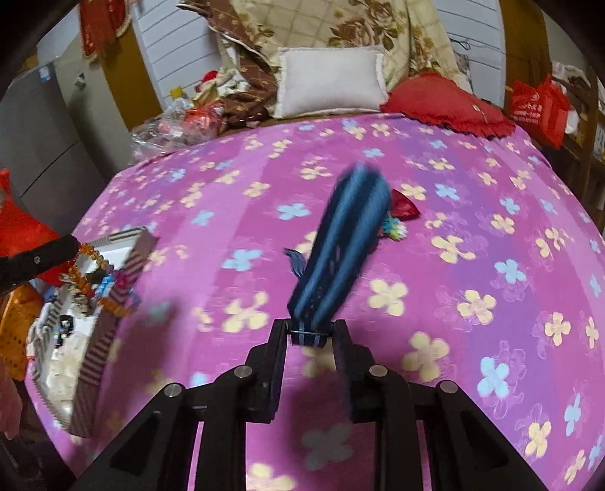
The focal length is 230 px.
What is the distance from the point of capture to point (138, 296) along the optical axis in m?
0.258

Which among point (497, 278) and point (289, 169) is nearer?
point (497, 278)

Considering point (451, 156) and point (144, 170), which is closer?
point (451, 156)

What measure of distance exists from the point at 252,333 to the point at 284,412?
0.254 feet

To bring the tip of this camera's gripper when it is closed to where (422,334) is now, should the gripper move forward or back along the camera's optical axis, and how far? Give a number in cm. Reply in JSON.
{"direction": "forward", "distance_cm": 4.3}

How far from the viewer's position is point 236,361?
7.37 inches

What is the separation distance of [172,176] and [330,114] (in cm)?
54.8

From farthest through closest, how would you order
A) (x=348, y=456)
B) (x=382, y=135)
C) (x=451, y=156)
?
1. (x=382, y=135)
2. (x=451, y=156)
3. (x=348, y=456)

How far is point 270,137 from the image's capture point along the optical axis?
493 mm

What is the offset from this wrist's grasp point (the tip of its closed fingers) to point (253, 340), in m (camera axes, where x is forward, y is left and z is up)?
(0.068, 0.046, -0.028)

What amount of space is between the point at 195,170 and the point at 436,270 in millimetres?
530

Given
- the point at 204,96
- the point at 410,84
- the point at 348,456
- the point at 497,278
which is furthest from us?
the point at 204,96

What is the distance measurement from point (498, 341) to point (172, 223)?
467 millimetres

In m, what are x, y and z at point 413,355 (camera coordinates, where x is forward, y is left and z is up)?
(0.163, -0.087, -0.070)

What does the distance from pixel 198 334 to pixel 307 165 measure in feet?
1.023

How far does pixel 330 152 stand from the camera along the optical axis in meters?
0.391

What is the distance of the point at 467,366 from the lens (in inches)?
5.66

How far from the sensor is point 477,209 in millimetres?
247

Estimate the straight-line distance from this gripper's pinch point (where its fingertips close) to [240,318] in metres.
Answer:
0.106

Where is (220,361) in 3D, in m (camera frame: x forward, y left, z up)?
(0.189, 0.076, -0.084)

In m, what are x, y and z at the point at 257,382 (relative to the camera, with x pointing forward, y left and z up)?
(0.076, 0.017, -0.042)

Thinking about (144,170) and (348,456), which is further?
(144,170)

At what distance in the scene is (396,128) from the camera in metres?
0.432

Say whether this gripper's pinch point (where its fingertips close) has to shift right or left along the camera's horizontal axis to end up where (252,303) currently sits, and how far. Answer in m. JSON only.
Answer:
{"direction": "left", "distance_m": 0.053}

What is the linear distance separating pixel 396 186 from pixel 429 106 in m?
0.417

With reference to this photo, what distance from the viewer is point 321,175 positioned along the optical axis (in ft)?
1.134

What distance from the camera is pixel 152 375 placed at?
0.610ft
